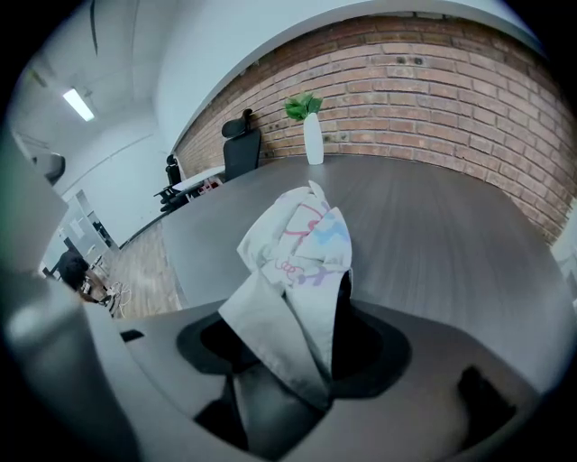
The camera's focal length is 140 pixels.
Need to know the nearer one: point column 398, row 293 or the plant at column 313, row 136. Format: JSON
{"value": "point column 398, row 293"}
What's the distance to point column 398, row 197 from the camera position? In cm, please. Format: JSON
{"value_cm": 24.4}
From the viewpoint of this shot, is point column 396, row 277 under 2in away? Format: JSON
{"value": false}
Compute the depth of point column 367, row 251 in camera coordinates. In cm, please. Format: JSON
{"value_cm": 16.0}
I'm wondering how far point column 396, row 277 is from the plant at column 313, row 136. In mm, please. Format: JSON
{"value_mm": 552}
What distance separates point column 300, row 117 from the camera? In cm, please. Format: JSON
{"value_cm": 45.4}
